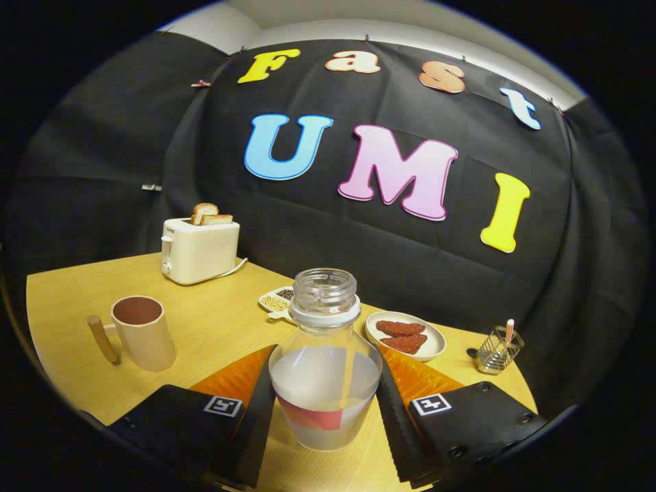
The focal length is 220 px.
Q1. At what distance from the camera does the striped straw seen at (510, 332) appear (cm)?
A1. Around 28.7cm.

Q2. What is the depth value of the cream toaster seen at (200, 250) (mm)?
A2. Around 475mm.

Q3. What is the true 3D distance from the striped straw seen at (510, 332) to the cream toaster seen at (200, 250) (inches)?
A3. Around 27.7in.

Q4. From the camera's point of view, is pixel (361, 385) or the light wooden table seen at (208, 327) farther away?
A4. The light wooden table seen at (208, 327).

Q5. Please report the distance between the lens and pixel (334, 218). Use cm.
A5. Around 66.4cm.

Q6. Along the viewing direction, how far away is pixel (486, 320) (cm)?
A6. Around 55.9cm.

